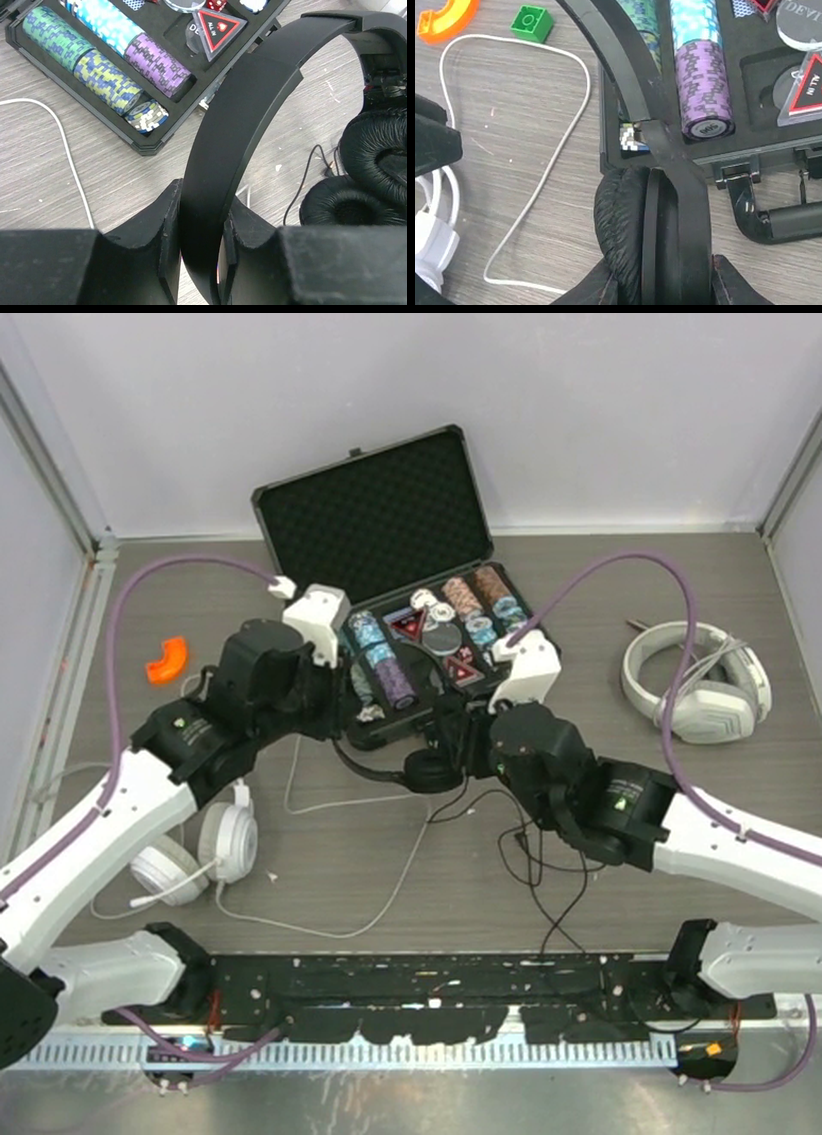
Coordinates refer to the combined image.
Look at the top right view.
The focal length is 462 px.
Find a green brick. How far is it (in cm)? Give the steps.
Position in the image: (532, 20)
Endpoints: (513, 18), (552, 28)
Size in pixels = sqrt((552 - 513)**2 + (28 - 18)**2) = 40 px
True size ~ 4.2 cm
Distance = focal length * true size / size in pixels = 462 * 4.2 / 40 = 48.5 cm
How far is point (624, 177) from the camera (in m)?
0.129
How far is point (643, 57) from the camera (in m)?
0.125
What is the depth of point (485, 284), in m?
0.417
